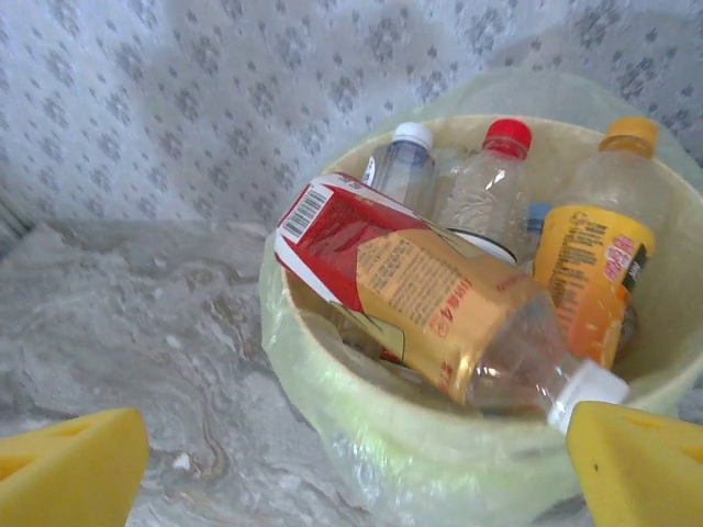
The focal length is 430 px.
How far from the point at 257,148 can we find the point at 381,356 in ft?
1.685

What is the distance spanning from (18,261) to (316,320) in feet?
2.692

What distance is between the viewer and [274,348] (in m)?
0.256

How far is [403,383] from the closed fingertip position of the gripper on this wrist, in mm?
117

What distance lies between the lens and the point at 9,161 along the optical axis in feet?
2.495

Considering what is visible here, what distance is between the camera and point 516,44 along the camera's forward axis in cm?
48.5

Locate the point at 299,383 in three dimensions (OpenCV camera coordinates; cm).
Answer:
(-3.0, 6.6, 23.6)

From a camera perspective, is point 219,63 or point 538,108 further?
point 219,63

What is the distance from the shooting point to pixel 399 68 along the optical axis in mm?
528

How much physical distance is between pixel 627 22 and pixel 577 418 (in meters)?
0.524

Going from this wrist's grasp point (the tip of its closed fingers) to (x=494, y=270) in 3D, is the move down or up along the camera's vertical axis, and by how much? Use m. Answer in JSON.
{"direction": "up", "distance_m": 0.033}

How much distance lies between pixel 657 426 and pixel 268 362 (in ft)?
1.743

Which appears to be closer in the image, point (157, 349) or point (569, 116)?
point (569, 116)

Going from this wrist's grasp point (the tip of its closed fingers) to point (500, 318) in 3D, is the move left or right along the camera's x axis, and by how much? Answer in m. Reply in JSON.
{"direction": "right", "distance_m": 0.057}

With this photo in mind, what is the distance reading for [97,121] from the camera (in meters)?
0.663

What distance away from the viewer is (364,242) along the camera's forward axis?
0.211m

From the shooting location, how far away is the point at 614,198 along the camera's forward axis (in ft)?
0.804

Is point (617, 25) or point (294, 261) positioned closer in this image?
point (294, 261)

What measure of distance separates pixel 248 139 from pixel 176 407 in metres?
0.390

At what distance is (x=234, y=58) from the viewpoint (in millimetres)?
552

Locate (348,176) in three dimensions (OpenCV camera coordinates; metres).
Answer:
(-0.002, -0.050, 0.245)

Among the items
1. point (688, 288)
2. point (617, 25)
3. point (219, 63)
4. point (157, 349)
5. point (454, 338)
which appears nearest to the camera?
point (454, 338)

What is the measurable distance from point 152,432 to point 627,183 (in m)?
0.556

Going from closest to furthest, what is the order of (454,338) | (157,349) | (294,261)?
(454,338) → (294,261) → (157,349)

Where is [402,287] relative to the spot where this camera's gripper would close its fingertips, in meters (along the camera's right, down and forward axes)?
(0.021, -0.025, 0.099)

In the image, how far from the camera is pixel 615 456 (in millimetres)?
79

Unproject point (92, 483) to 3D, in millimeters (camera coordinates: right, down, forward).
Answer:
(-47, 40, 76)
